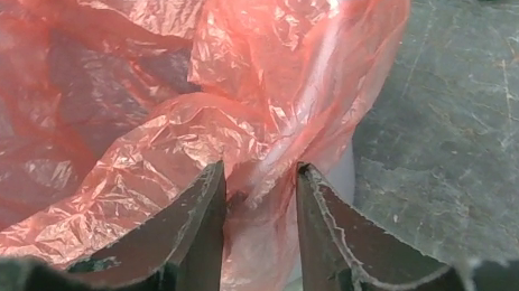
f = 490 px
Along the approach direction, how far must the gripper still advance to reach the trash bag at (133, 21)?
Approximately 13.5 cm
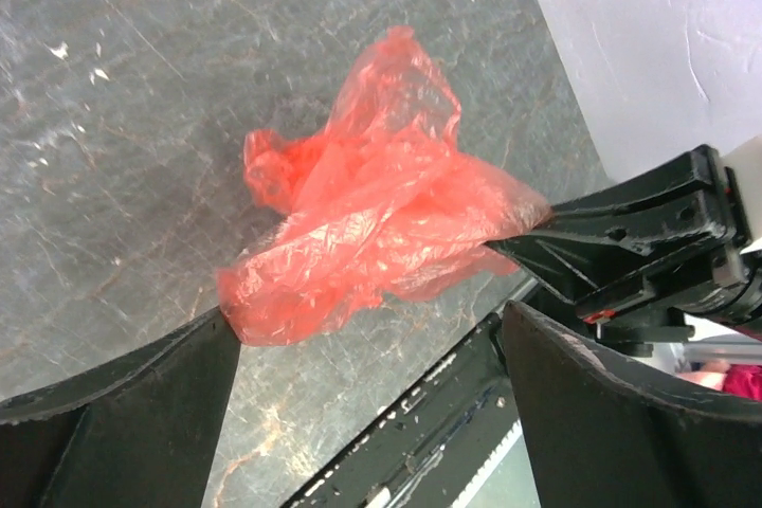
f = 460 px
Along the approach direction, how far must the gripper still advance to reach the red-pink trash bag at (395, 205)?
Approximately 6.8 cm
